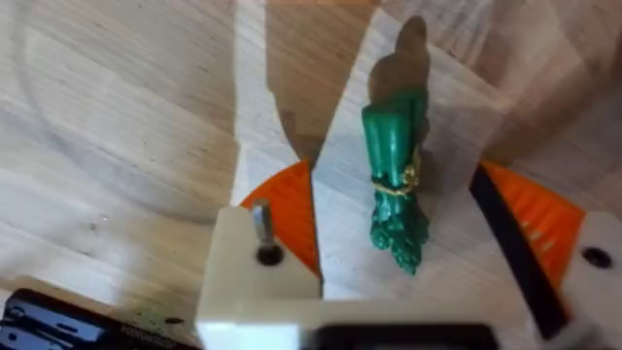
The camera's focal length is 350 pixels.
Query: Compared with pixel [618, 175], is pixel [491, 14] closer to the camera? Yes or no?
Result: Yes.
Query: What's farther from the viewpoint: pixel [546, 38] or pixel [49, 270]? Answer in a sentence.
Result: Between pixel [546, 38] and pixel [49, 270], the greater distance from the camera belongs to pixel [49, 270].
Query: Please give distance of the vegetable at [396, 180] from pixel [187, 17]. Answer in a sentence.
Result: distance from the vegetable at [396, 180] to pixel [187, 17] is roughly 12.9 cm
Query: Compute the depth of the vegetable at [396, 180] in camera coordinates. Answer in a sentence.
Result: The vegetable at [396, 180] lies at roughly 17.8 cm from the camera.
Query: Give me the depth of pixel [182, 42]. Answer in a sentence.
Result: The scene depth at pixel [182, 42] is 17.6 cm.
Query: I want to know how far pixel [272, 17] is from the camera. Answer in a sentence.
Result: In camera coordinates, pixel [272, 17] has a depth of 16.9 cm.
